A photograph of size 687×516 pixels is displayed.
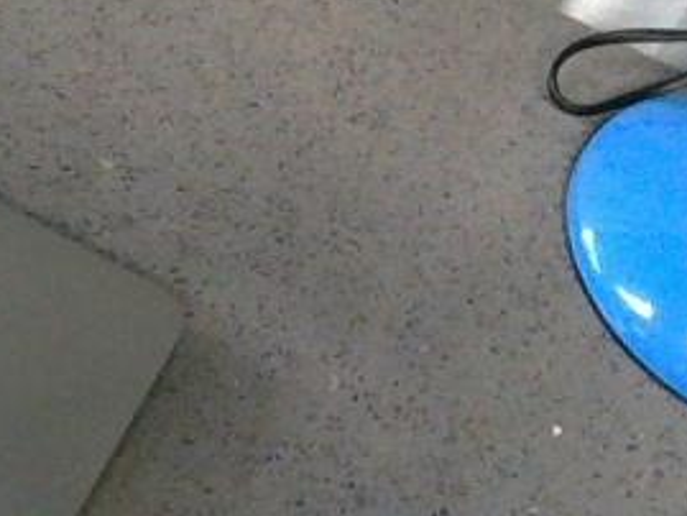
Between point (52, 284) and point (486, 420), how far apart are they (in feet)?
0.47

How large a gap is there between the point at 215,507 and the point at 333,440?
4.2cm

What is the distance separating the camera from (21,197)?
1.084 ft

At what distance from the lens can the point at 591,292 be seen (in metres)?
0.37

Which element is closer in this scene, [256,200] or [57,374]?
[57,374]

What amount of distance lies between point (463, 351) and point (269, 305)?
66 millimetres

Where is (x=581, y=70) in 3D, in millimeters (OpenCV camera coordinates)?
(94, -76, 425)

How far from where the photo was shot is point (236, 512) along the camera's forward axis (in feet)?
0.99

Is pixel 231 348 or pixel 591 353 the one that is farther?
pixel 591 353

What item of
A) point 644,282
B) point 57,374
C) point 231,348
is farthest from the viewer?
point 644,282

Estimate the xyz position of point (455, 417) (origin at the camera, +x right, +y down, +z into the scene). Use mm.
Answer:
(34, 50, 336)

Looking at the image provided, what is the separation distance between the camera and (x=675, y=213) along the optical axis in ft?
1.22

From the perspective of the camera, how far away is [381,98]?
0.40 meters

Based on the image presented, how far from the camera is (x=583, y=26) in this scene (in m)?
0.44

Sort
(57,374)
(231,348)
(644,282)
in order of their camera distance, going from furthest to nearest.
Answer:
1. (644,282)
2. (231,348)
3. (57,374)

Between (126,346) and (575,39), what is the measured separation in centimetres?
24.0

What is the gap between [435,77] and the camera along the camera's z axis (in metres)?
0.41

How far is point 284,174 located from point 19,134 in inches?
3.75

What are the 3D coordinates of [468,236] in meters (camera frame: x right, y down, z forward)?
(0.043, -0.008, 0.373)

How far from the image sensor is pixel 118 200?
0.34 m

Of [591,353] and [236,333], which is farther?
[591,353]

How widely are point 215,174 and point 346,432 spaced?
10.0 cm

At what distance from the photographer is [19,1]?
371 millimetres
